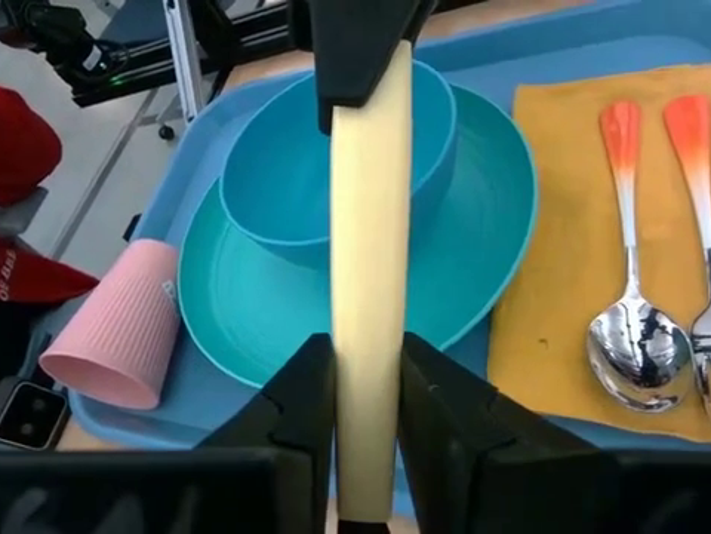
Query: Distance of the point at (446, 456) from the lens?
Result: Roughly 6.9 centimeters
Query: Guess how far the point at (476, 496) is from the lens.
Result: Roughly 6.0 centimeters
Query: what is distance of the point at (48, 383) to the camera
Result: Roughly 34.5 centimeters
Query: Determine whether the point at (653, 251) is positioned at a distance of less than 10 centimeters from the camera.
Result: No
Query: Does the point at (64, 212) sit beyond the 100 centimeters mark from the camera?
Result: Yes
